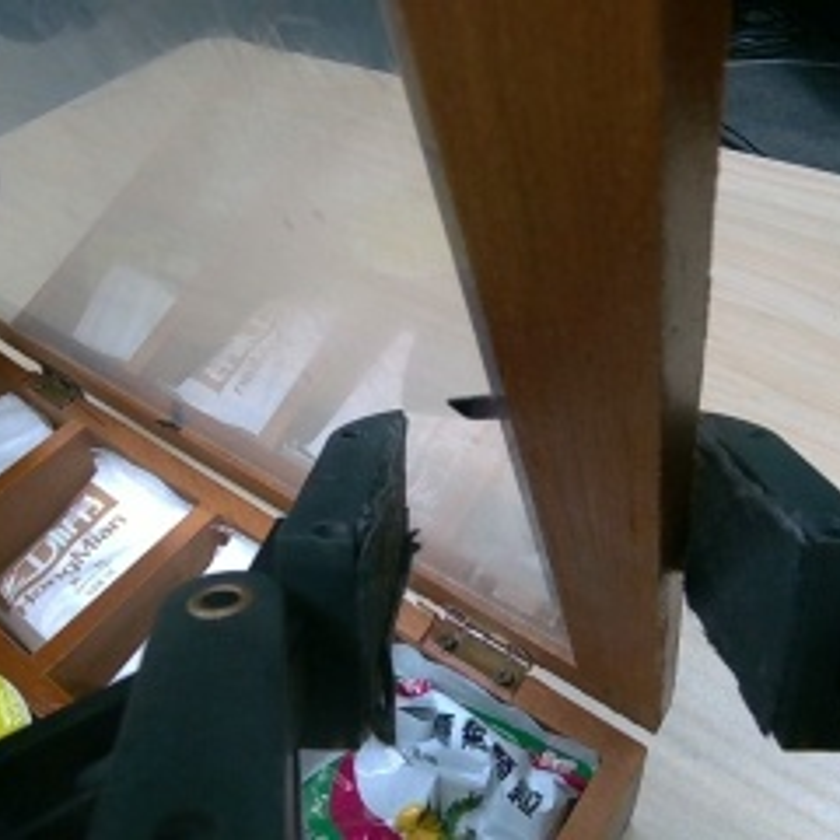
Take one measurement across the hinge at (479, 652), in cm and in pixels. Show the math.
Actual span ≈ 2.3 cm
Edge pixels: (436, 626), (522, 679)
Span in the image = √((522 - 436)² + (679 - 626)²) = 101 px
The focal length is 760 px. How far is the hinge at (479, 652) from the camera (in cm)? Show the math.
Distance from the camera = focal length · actual span / span in the image = 760 · 2.3 / 101 = 17.3 cm
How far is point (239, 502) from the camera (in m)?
0.21
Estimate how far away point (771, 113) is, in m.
1.66
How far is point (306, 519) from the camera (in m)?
0.07
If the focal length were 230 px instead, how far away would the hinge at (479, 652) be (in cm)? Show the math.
Distance from the camera = focal length · actual span / span in the image = 230 · 2.3 / 101 = 5.2 cm
